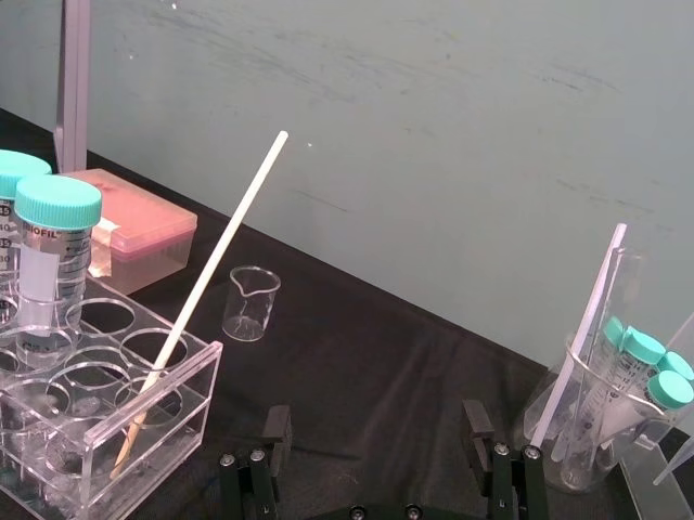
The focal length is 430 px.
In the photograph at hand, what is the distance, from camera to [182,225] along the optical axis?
365 millimetres

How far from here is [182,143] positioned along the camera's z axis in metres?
0.842

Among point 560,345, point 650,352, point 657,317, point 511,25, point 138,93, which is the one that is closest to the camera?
point 650,352

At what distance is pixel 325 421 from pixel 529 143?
0.538m

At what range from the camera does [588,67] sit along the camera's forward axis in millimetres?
590

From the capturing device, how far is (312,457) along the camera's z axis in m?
0.270

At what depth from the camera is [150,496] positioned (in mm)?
218

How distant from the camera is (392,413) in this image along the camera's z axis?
12.84 inches

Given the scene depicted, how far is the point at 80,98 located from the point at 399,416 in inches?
17.68

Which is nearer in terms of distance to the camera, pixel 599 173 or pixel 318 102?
pixel 599 173

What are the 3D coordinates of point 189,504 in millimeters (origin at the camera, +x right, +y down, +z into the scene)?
(-85, 124, 221)

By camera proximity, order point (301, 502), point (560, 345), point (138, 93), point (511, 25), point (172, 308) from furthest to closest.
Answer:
point (138, 93) > point (560, 345) > point (511, 25) > point (172, 308) > point (301, 502)

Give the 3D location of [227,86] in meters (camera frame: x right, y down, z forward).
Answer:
(-0.225, -0.329, 0.771)

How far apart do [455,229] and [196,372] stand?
57.9 cm

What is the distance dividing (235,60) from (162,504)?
730 mm

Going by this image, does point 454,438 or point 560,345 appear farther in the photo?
point 560,345

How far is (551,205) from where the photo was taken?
0.660 metres

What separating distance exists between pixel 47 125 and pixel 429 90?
842mm

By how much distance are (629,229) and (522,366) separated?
348 mm

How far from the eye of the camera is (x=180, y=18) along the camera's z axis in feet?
2.489

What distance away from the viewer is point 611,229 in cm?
64.5

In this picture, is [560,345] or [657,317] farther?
[560,345]

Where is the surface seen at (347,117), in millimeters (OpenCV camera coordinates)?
(-6, -252, 718)
